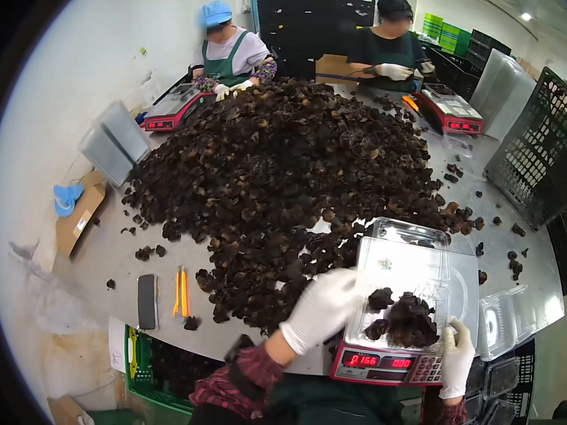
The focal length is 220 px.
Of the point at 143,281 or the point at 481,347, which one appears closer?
the point at 481,347

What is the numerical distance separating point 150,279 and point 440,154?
1.12 m

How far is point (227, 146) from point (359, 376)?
678mm

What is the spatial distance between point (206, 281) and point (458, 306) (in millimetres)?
597

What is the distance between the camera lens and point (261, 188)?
0.62 meters

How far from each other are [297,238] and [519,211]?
910 mm

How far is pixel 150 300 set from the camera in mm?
501

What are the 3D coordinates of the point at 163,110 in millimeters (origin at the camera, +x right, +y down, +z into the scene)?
(-667, -547, 953)

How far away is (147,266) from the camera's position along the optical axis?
584mm

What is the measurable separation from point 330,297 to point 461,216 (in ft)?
1.77

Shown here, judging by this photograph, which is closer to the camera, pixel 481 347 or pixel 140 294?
pixel 481 347

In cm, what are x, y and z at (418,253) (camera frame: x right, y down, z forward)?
(28.0, 8.4, 38.8)

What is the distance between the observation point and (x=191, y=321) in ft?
1.51

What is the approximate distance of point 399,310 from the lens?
0.31m

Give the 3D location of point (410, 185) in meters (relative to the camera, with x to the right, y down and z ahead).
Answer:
(0.376, -0.087, 0.571)

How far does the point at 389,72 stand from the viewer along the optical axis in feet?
2.44

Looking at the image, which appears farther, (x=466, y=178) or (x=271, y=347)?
(x=466, y=178)

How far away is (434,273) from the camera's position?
0.35 meters

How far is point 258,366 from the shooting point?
26.6 centimetres

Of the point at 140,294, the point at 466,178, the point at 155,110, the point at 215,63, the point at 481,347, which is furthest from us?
the point at 215,63

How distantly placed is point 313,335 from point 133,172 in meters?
1.05

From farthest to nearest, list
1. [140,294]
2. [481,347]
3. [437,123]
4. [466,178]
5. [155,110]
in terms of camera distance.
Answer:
[155,110]
[437,123]
[466,178]
[140,294]
[481,347]

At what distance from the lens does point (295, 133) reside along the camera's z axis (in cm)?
59.5
